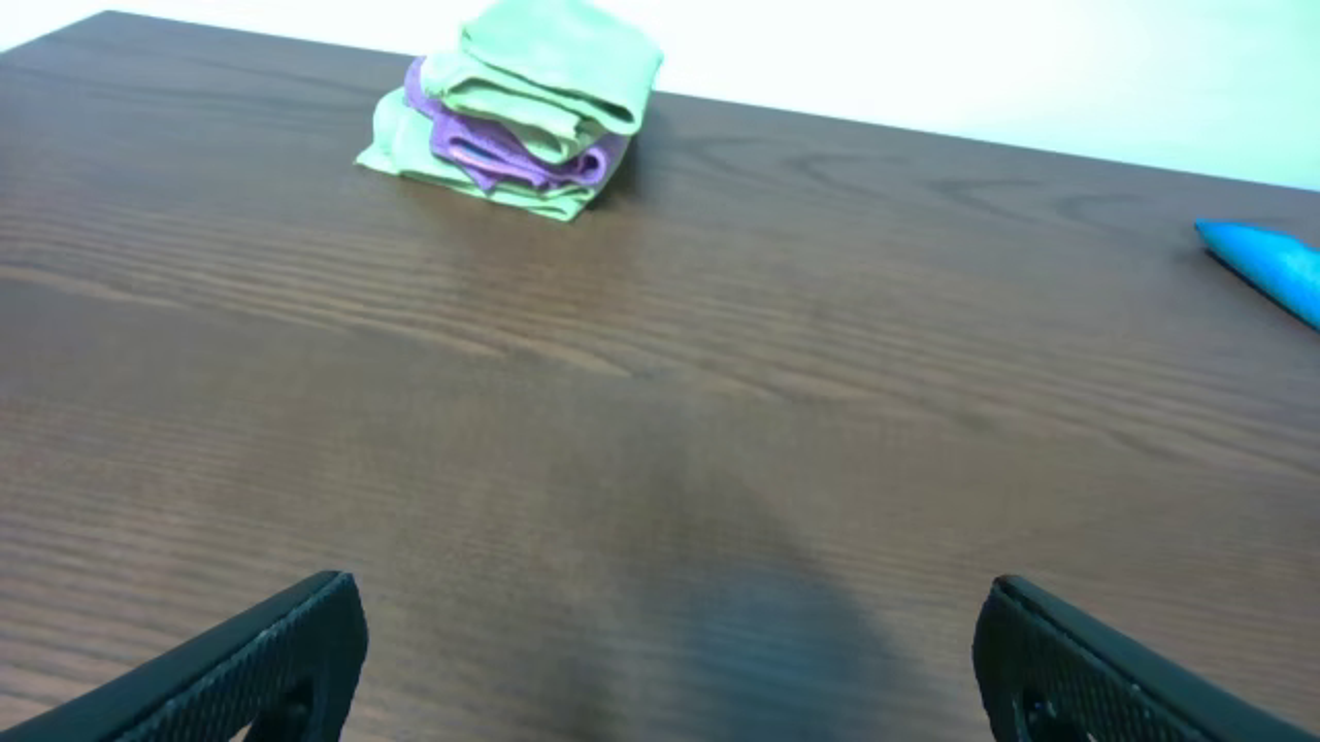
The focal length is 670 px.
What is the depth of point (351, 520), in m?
0.253
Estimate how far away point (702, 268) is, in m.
0.393
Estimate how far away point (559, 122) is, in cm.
35.4
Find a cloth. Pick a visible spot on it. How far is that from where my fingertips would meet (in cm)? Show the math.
Where the fingertips would meet: pixel (657, 608), depth ≈ 9.5 cm
Cloth: pixel (1263, 254), depth ≈ 43.4 cm
Forward = object depth − fingertip depth = 43.4 − 9.5 = 33.9 cm
Right of the fingertips ≈ 39.3 cm
Down from the fingertips ≈ -11.1 cm
Straight-line distance = √(forward² + right² + down²) = √(33.9² + 39.3² + (-11.1)²) = 53.1 cm
